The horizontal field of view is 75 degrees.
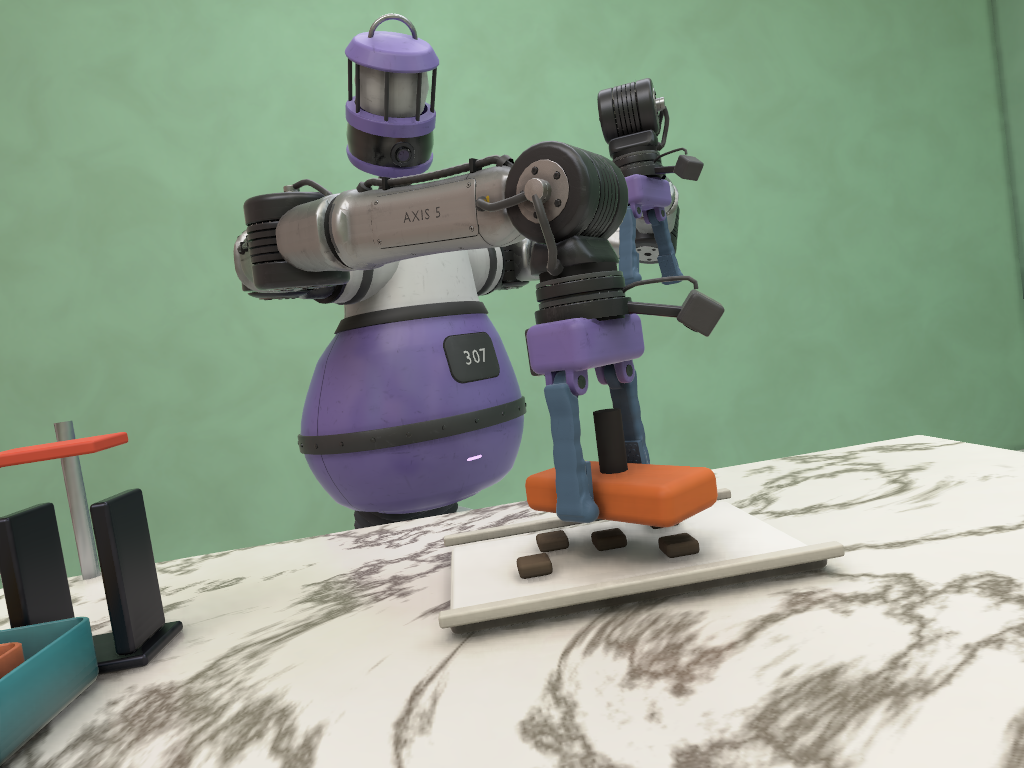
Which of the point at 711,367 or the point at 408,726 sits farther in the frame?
the point at 711,367

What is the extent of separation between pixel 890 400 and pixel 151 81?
3857mm

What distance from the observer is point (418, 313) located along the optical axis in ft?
3.493

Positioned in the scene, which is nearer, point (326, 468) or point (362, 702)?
point (362, 702)

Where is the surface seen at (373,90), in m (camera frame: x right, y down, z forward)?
(-0.216, -0.457, 1.046)

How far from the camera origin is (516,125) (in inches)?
125.75

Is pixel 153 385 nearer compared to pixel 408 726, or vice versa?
pixel 408 726

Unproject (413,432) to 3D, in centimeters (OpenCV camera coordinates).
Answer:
(-15.0, 7.4, 102.3)

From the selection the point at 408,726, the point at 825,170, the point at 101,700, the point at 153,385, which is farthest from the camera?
the point at 825,170

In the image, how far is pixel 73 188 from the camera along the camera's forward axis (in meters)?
3.040

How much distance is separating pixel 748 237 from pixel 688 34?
3.338 feet

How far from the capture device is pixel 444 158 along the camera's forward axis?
317.2 centimetres

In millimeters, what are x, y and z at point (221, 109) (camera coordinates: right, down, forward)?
(-1331, -1258, 3080)

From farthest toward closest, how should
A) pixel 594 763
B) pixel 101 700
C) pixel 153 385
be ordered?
pixel 153 385 → pixel 101 700 → pixel 594 763

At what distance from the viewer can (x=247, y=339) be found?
3130 millimetres

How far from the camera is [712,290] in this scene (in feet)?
10.845

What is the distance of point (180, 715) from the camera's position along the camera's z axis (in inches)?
14.01

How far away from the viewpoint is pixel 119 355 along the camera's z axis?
308.6cm

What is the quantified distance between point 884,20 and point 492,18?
1.942 metres

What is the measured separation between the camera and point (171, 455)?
10.245 ft

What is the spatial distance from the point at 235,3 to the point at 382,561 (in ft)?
10.911

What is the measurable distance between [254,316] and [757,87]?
2.658m

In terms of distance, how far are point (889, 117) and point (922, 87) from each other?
0.228 m
